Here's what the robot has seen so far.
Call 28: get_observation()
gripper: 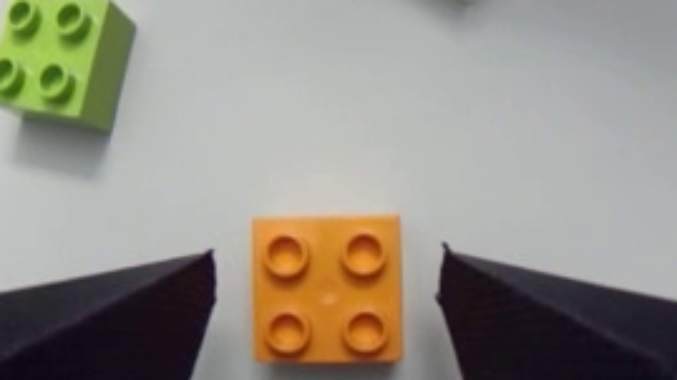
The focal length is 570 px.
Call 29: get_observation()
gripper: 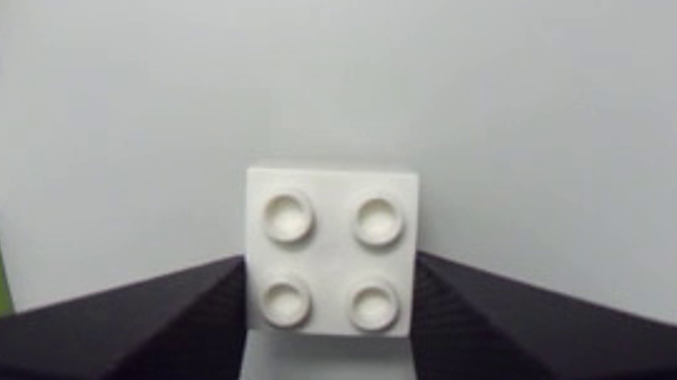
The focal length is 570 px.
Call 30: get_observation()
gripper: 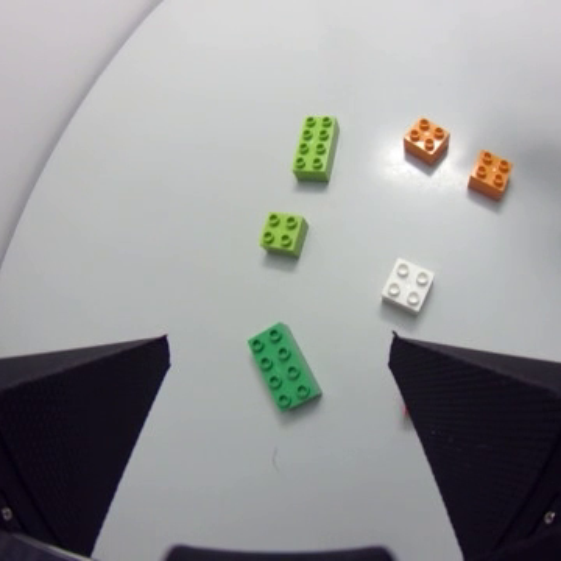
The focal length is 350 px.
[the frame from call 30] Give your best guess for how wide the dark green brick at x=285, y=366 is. 0.036 m
